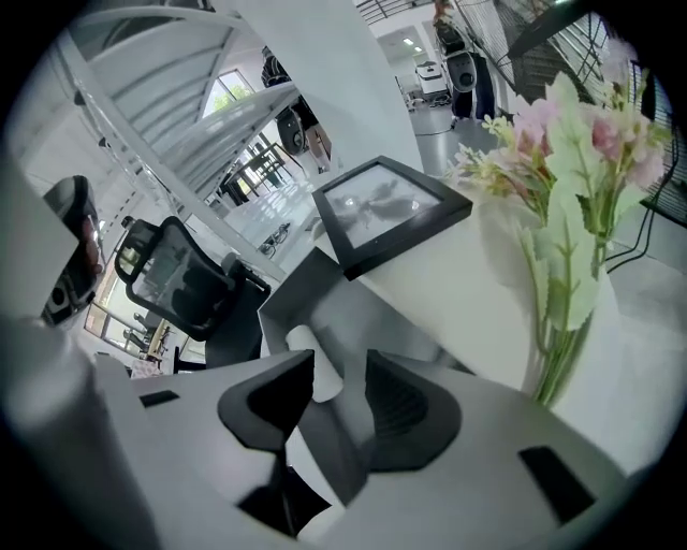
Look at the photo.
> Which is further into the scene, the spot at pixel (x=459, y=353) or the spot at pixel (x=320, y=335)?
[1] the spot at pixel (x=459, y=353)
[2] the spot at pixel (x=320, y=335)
2
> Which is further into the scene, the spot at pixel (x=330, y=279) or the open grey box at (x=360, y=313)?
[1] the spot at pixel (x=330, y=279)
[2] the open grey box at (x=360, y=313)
1
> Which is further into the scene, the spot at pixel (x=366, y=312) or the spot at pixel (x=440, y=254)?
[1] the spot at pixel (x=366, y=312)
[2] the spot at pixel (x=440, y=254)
1
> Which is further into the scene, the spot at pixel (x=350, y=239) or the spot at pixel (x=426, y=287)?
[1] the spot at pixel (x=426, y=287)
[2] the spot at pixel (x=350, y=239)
2
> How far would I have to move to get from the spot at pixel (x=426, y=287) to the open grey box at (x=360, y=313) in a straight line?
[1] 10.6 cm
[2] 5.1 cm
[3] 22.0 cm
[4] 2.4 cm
1
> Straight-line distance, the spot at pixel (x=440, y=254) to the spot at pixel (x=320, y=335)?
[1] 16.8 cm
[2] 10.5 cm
1
